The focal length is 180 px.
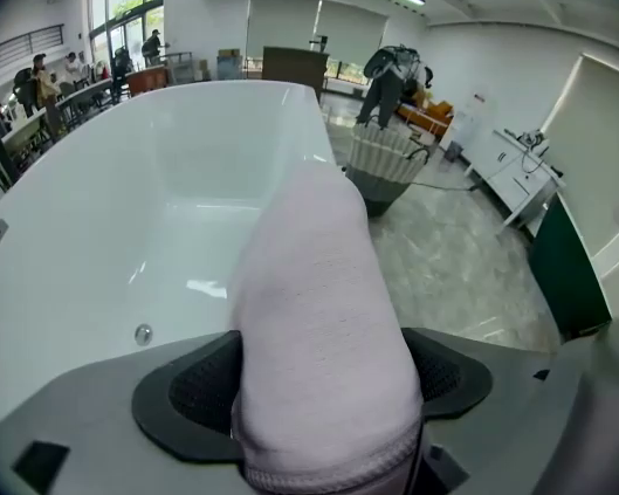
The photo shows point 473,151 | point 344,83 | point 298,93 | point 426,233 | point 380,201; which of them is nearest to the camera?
point 298,93

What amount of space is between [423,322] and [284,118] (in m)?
0.977

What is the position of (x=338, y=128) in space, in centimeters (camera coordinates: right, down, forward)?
(34.3, -146.2, 190.9)

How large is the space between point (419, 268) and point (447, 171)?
1.868 m

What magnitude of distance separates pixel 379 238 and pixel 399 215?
0.946ft

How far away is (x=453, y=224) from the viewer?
1.103 metres

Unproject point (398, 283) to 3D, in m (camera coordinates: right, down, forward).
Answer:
(0.406, 0.168, 0.749)

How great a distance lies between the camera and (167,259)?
549 mm

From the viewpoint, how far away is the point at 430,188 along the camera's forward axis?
4.451ft

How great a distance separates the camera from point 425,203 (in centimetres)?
119.8

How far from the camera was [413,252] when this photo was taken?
34.53 inches

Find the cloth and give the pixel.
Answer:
(315, 298)

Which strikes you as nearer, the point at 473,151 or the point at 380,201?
the point at 380,201

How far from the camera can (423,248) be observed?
90.3 cm

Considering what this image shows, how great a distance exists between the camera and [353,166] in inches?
29.76

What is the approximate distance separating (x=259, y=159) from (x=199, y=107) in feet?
1.026

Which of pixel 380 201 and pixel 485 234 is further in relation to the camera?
pixel 485 234

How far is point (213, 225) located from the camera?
0.654m
